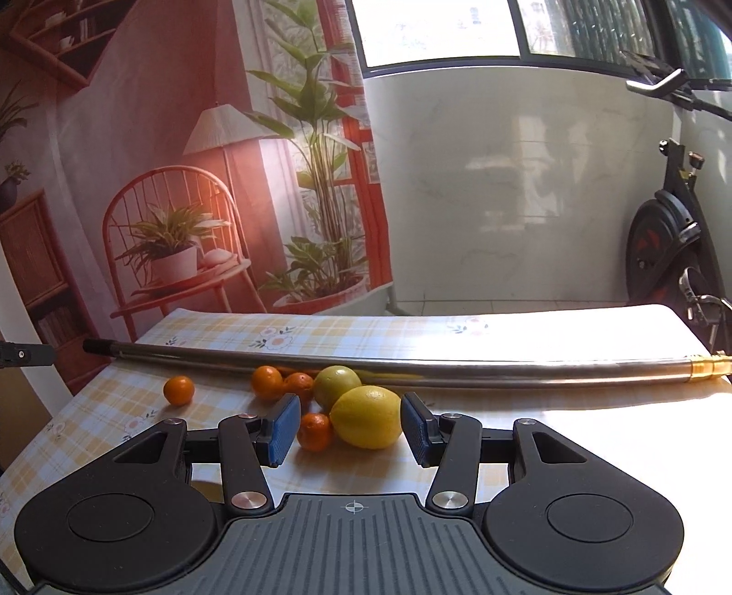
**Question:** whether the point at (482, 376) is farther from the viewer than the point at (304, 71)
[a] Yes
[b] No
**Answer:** [b] No

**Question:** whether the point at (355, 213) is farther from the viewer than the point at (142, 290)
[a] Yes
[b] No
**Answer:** [a] Yes

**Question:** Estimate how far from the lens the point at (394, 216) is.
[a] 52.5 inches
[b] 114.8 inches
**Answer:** [a] 52.5 inches

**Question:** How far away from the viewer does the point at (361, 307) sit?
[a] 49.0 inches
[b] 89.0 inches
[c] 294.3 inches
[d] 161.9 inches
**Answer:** [a] 49.0 inches

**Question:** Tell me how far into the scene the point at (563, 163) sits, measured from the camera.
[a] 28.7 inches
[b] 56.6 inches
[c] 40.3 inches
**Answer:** [c] 40.3 inches

